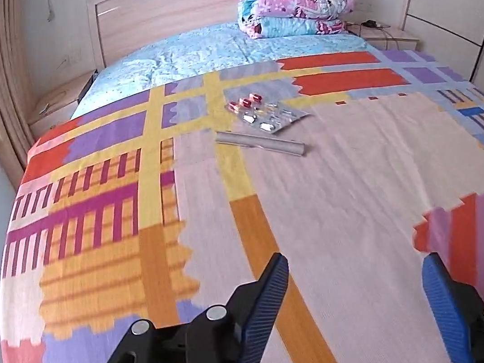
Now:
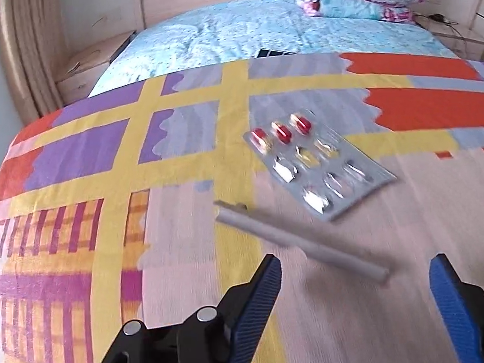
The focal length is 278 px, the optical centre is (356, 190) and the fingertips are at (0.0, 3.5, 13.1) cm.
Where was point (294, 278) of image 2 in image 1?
[257, 157]
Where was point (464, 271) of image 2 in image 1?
[350, 150]
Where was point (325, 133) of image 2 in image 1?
[269, 100]
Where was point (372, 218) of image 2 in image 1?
[296, 131]
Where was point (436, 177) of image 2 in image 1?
[336, 113]
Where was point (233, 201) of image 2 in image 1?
[223, 130]
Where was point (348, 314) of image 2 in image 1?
[285, 167]
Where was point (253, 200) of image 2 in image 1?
[234, 131]
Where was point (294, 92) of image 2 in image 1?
[249, 84]
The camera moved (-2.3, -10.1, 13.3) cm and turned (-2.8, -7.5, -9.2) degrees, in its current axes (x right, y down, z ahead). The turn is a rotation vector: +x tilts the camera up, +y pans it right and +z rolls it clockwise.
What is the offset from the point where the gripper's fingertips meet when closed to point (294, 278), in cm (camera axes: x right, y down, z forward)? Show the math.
Same point in image 1: (257, 157)
Lens distortion: small
Corrected for the turn = (257, 157) rotated by (2.8, 7.5, 9.2) degrees = (303, 132)
Disparity in y = 132 - 278 = -146 px
Pixels from centre = 132 - 190 = -58 px
Depth = (focal length × move down - pixels from centre × move ahead) / disparity = (278 × (-10.1) - (-58) × 13.3) / (-146) = (-2807.8 - (-771.4)) / (-146) = -2036.4 / (-146) = 13.9 cm
Right of the camera ≈ -3.3 cm
Down from the camera ≈ 4.7 cm
Offset = (right, down, depth) - fingertips = (-3.3, 4.7, 13.9) - (0.0, 3.5, 13.1) = (-3.3, 1.2, 0.8) cm
Between the fingers? maybe
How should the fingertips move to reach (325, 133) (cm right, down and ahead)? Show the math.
Same point in image 1: (269, 100)
Lens distortion: too large to triangulate
Estimated depth ≈ 19.7 cm
Right of the camera = (x - centre x) × depth / focal length = (325 - 356) × 19.7 / 278 = -2.2 cm
Down from the camera = (y - centre y) × depth / focal length = (133 - 190) × 19.7 / 278 = -4.0 cm
Offset = (right, down, depth) - fingertips = (-2.2, -4.0, 19.7) - (0.0, 3.5, 13.1) = (-2.2, -7.5, 6.6) cm
Between the fingers? no
